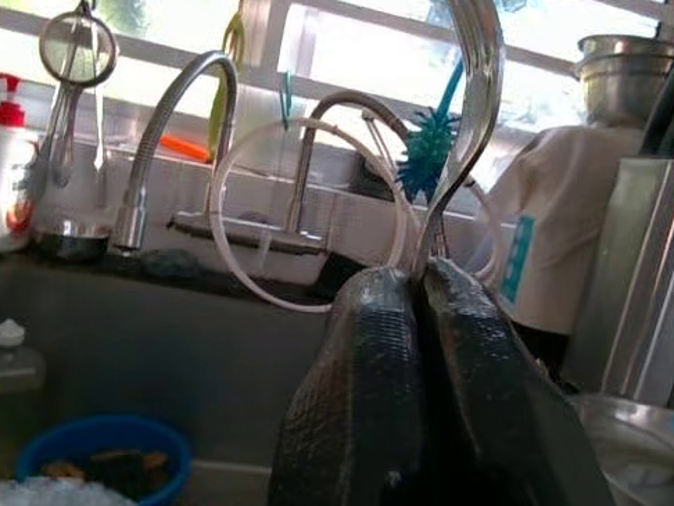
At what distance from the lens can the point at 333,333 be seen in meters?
0.073

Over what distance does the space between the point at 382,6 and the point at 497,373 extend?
722mm

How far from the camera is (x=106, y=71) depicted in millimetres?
640

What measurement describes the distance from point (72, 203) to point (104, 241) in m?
0.059

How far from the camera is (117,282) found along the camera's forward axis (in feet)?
2.089

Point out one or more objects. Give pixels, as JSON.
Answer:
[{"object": "fork", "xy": [469, 71]}]

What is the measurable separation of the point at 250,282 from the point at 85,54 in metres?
0.322

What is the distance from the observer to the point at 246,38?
0.680m

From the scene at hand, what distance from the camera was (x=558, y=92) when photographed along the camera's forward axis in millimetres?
749

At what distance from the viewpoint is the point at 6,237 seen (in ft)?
2.012

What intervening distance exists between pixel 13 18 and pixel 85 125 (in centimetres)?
14.3

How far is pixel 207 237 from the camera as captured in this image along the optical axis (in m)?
0.651

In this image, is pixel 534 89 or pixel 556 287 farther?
pixel 534 89

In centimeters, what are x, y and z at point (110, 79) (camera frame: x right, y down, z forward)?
(-27.5, -21.1, 68.3)

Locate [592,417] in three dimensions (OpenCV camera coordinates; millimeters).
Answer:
(205, 132, 431)

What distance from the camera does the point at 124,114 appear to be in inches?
27.85

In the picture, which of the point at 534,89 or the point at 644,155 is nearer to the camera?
the point at 644,155

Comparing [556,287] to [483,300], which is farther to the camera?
[556,287]
